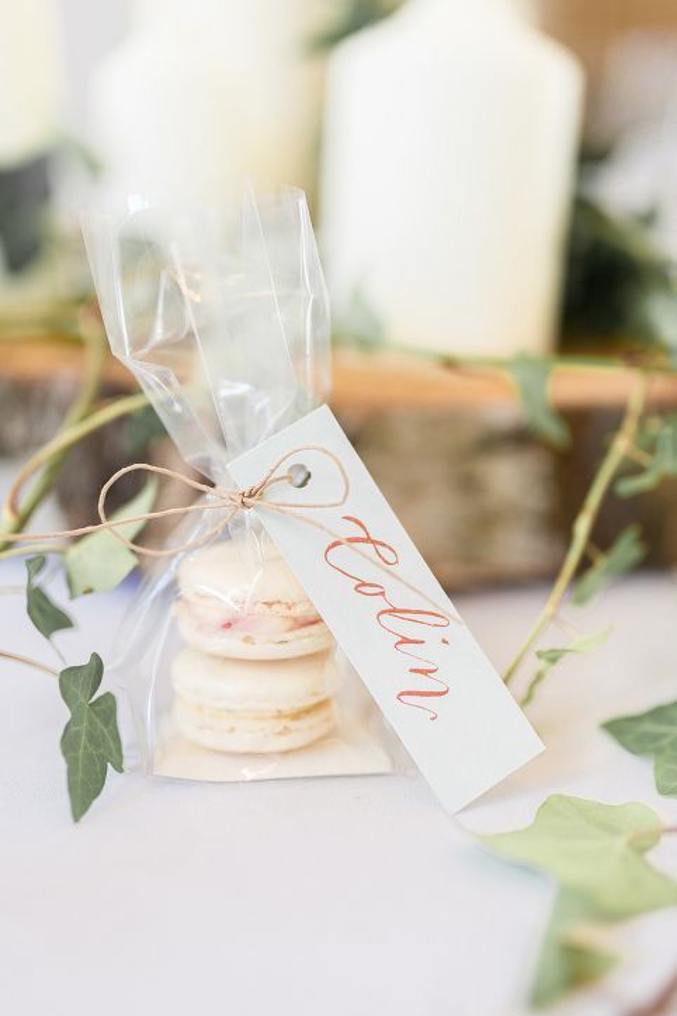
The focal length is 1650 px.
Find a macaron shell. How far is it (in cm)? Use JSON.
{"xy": [253, 682], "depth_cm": 43.0}
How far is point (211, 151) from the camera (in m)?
0.678
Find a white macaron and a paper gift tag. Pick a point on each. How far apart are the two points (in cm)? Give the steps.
White macaron: pixel (253, 701), depth ≈ 43.0 cm
Paper gift tag: pixel (389, 611), depth ≈ 42.3 cm
Offset in the image plane ≈ 4.3 cm
Depth offset = 43.0 − 42.3 = 0.7 cm
Straight-line distance = √(offset in the image plane² + depth offset²) = √(4.3² + 0.7²) = 4.4 cm
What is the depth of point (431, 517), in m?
0.601
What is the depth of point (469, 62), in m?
0.587
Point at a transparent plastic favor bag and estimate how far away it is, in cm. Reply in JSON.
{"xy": [219, 405], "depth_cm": 44.1}
